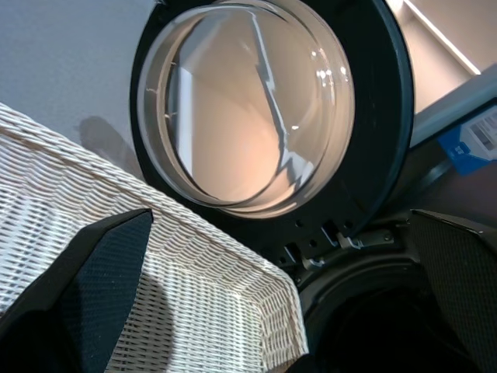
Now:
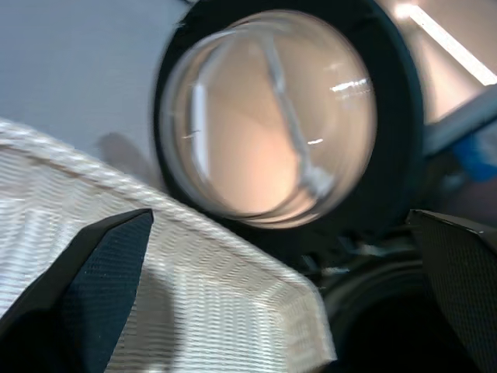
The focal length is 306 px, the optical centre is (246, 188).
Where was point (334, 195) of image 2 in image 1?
[312, 184]
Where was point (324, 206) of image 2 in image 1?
[303, 195]
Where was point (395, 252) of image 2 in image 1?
[375, 246]
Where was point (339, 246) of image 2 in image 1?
[318, 238]
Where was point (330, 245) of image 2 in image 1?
[309, 236]
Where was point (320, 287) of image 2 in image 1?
[295, 280]
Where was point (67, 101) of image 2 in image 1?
[45, 80]
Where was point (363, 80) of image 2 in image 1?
[348, 65]
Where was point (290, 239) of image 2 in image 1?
[268, 230]
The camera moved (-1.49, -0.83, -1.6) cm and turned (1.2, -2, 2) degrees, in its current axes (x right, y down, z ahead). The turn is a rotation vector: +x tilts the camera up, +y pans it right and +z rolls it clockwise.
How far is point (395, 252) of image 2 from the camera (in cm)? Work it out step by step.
In image 1: (375, 246)
Lens distortion: small
Corrected for the turn = (375, 246) rotated by (-1.2, 2, -2) degrees = (390, 249)
Shift in x = 390 − 395 = -5 px, too small to triangulate
Depth ≈ 40.1 cm
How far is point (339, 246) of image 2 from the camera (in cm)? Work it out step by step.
In image 1: (318, 238)
Lens distortion: small
Corrected for the turn = (318, 238) rotated by (-1.2, 2, -2) degrees = (331, 242)
Shift in x = 331 − 339 = -8 px, too small to triangulate
Depth ≈ 40.7 cm
